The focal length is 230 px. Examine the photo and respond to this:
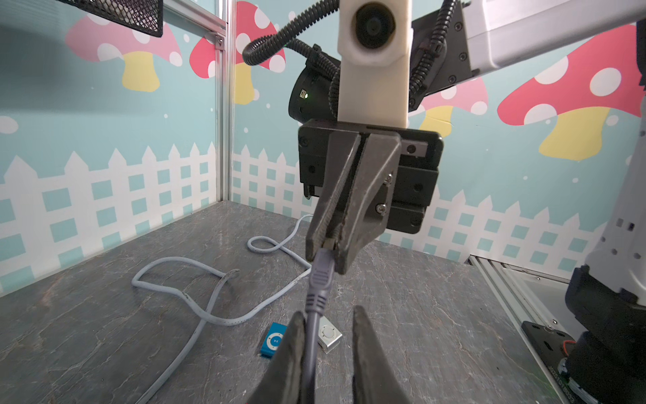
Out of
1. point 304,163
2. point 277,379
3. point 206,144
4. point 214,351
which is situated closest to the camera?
point 277,379

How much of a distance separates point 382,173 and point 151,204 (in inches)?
22.72

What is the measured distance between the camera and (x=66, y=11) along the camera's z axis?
0.33 metres

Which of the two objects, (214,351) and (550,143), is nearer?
(214,351)

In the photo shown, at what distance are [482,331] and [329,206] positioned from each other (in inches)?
15.76

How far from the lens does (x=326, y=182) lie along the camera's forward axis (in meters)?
0.12

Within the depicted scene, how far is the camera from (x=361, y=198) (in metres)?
0.11

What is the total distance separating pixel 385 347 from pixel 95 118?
57.7 cm

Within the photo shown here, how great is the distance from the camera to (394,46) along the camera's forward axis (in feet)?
0.39

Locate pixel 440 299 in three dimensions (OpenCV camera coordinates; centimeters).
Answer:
(21.0, 17.8, 41.4)

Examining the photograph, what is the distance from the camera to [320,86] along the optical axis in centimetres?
20.6

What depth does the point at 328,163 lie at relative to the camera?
13.4cm

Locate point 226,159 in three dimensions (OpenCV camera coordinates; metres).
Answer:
(-0.303, -0.105, 0.688)

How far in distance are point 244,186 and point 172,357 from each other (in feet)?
1.67

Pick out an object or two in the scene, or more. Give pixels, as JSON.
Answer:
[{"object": "cable", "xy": [311, 360]}, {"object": "blue player", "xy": [274, 339]}]

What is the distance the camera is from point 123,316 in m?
0.29

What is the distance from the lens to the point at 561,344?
343mm

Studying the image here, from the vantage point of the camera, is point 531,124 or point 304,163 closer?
point 304,163
